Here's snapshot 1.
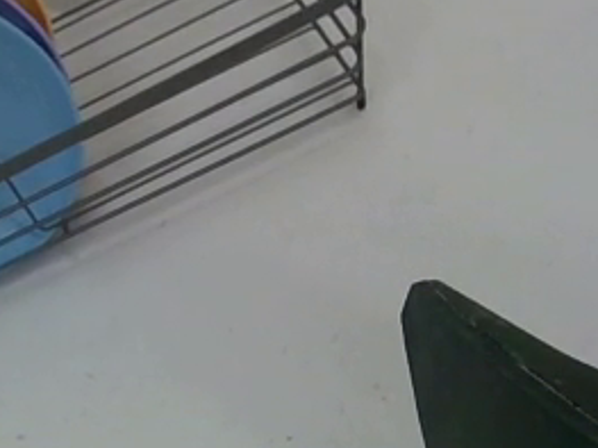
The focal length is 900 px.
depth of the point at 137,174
52.6 centimetres
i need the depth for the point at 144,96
44.9 centimetres
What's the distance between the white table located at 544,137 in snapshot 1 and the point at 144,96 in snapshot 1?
21.6 centimetres
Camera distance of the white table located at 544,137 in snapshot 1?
50.0 centimetres
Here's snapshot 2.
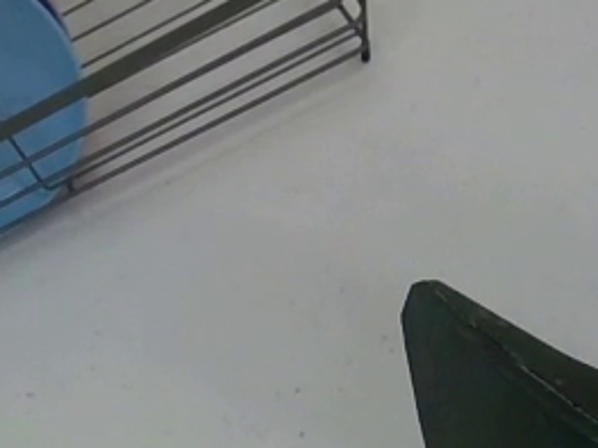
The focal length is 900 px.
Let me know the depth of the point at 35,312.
50.1 centimetres
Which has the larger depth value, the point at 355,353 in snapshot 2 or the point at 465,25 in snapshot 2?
the point at 465,25 in snapshot 2
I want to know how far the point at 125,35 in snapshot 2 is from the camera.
60.5 centimetres
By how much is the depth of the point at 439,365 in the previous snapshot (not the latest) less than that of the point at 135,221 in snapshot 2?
38.4 centimetres
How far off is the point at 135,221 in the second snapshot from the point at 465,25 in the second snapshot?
22.3 centimetres
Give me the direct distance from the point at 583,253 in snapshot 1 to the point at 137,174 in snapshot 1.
24.6 centimetres
